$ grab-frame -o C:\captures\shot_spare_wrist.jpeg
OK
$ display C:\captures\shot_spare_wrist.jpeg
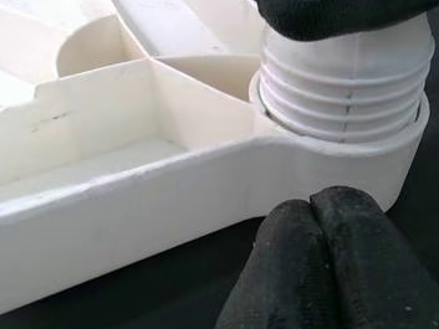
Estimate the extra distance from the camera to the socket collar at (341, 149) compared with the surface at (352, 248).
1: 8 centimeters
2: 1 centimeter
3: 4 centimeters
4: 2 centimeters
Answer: 1: 8 centimeters
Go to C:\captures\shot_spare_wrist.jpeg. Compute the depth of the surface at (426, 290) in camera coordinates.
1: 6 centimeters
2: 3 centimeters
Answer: 1: 6 centimeters
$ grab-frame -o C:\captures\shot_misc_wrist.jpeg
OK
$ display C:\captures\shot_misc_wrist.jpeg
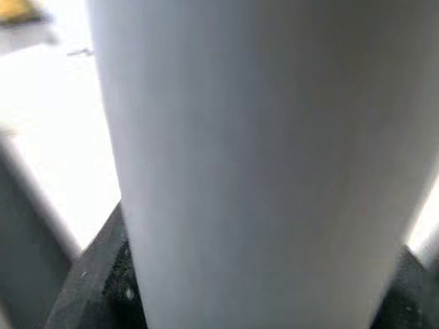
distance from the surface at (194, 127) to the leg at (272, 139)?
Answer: 1 centimeter
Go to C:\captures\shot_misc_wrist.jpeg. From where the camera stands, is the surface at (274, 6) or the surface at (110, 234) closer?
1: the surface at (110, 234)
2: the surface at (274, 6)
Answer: 2: the surface at (274, 6)
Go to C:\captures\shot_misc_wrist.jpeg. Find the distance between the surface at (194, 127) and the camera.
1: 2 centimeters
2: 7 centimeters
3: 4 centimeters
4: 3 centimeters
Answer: 3: 4 centimeters
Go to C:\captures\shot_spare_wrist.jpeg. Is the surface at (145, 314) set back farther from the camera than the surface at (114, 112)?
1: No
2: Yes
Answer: 1: No
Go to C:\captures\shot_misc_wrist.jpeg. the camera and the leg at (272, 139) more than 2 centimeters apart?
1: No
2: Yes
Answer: 2: Yes
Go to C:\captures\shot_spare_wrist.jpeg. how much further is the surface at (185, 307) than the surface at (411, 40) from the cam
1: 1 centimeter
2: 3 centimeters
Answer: 2: 3 centimeters
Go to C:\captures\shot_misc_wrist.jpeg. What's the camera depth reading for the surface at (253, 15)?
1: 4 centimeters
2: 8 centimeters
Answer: 1: 4 centimeters
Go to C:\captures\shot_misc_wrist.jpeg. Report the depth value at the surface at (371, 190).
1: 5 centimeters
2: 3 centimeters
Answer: 1: 5 centimeters
